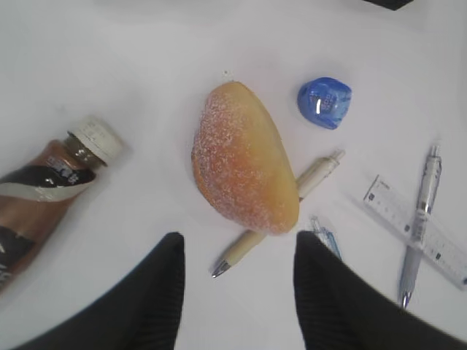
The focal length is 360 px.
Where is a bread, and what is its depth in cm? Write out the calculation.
Location: (245, 157)
Opposite edges: (212, 90), (264, 231)
Apparent size = √((264 - 212)² + (231 - 90)²) = 150 px
Actual size ≈ 10.0 cm
Distance = focal length · actual size / apparent size = 360 · 10.0 / 150 = 24.0 cm
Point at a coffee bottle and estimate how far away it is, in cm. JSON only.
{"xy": [44, 189], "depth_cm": 20.9}
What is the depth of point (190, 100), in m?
0.272
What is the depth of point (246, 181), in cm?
22.1
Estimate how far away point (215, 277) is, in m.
0.281
